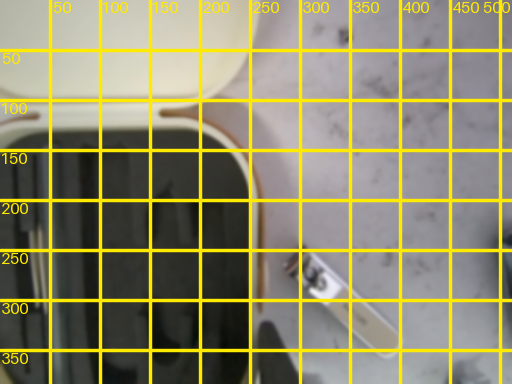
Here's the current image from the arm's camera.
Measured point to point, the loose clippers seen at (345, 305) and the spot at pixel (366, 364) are 0.032 metres apart.
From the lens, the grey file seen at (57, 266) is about 0.087 metres away.
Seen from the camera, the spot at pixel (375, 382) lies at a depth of 0.112 metres.
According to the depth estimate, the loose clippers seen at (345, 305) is 0.100 metres from the camera.
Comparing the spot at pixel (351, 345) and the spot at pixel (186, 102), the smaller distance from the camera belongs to the spot at pixel (186, 102).
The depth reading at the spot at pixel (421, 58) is 0.104 metres.
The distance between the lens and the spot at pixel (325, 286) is 0.097 metres.
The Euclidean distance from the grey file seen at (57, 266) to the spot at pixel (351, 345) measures 0.120 metres.
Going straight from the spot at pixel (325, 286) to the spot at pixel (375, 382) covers 0.051 metres.
